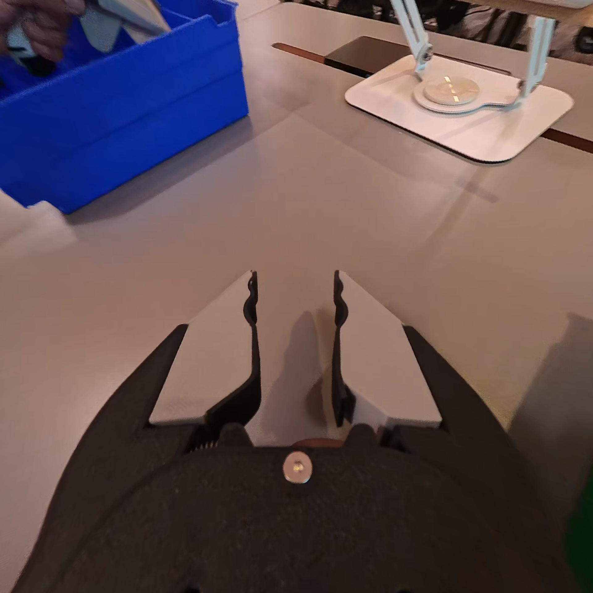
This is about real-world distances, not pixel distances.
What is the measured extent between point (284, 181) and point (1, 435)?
0.317 m

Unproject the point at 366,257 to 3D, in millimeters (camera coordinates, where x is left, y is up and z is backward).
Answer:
(-61, 34, -218)

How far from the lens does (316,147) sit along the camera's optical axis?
0.982 feet

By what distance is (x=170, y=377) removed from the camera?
7.2cm

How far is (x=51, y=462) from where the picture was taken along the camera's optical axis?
0.167 meters

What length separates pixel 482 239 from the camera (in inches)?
8.43

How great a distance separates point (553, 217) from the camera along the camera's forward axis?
0.217 meters

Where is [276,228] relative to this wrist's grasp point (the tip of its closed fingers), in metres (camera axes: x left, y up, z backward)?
(0.019, 0.053, -0.092)

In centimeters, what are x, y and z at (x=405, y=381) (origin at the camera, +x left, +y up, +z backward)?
(-3.2, -2.5, -7.2)

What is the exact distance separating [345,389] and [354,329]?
1.03 inches

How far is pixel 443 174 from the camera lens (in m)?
0.256

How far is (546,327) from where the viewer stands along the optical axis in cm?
17.5

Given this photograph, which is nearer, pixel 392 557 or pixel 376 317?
pixel 392 557

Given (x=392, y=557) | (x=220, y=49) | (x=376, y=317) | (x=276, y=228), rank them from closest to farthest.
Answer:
(x=392, y=557) → (x=376, y=317) → (x=276, y=228) → (x=220, y=49)

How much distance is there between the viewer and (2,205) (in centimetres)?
30.6

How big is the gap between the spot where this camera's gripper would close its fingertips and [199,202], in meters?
0.184

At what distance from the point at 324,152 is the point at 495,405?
290 millimetres

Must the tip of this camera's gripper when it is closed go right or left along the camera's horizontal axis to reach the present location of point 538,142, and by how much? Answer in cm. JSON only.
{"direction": "right", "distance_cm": 25.7}

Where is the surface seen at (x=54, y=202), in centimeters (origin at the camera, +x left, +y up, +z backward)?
(25.7, 10.0, -26.4)

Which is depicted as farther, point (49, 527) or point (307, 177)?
point (307, 177)

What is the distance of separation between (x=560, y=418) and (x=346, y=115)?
0.366m

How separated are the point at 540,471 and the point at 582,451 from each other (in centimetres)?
2.8

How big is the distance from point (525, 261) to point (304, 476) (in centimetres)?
24.5

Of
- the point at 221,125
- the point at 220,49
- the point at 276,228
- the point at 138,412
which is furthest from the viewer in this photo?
the point at 221,125

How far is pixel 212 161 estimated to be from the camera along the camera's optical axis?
1.005 feet

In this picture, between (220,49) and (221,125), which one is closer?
(220,49)

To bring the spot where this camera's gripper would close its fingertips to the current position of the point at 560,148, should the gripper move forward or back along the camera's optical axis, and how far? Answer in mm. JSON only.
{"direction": "forward", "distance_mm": 103}
